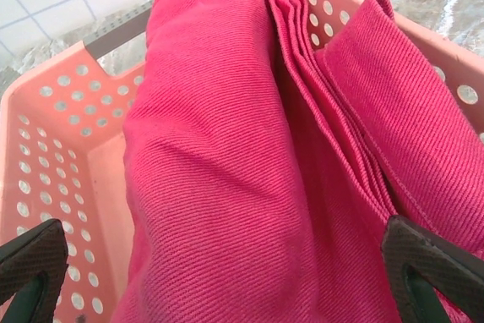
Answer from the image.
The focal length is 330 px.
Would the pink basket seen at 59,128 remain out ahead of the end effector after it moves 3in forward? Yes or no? Yes.
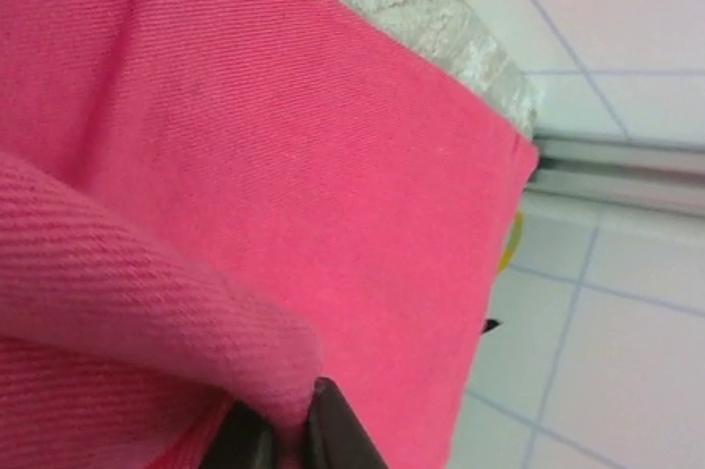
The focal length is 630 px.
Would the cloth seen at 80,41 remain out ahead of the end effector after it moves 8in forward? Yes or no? No.
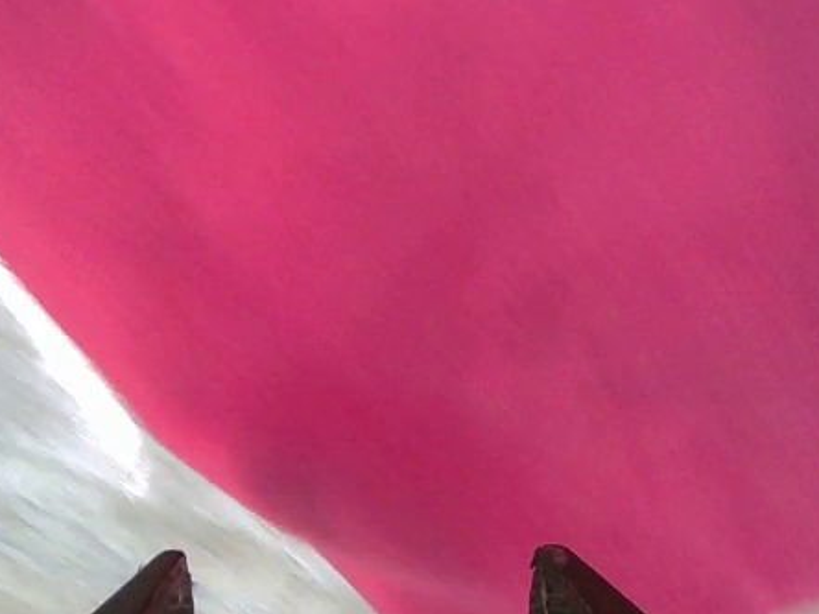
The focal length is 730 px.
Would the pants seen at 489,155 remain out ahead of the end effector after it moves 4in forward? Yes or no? No.
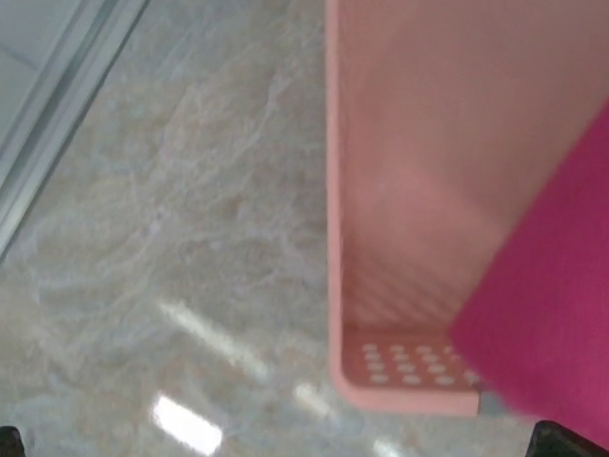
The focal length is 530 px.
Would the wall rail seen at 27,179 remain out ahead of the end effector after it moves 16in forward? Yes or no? No.
